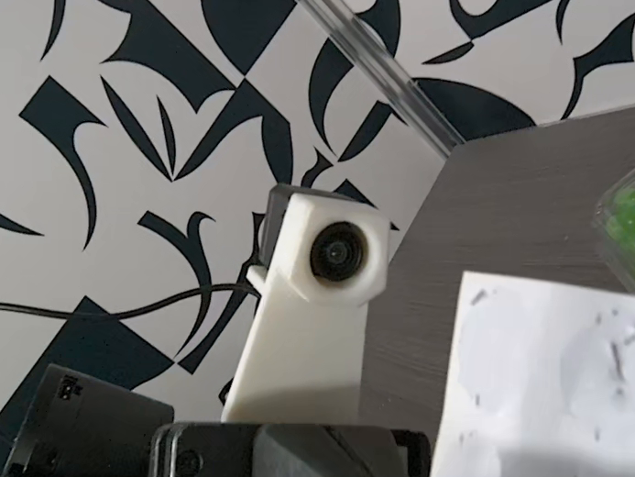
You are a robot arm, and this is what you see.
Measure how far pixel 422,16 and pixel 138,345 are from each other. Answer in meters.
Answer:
About 0.514 meters
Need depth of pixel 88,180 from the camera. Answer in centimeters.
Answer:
About 71.5 centimeters
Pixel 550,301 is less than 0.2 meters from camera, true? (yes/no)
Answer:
Yes
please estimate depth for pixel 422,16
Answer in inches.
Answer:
About 30.2 inches
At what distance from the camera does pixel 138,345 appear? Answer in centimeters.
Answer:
About 74.3 centimeters
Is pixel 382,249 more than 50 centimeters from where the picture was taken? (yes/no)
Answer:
No
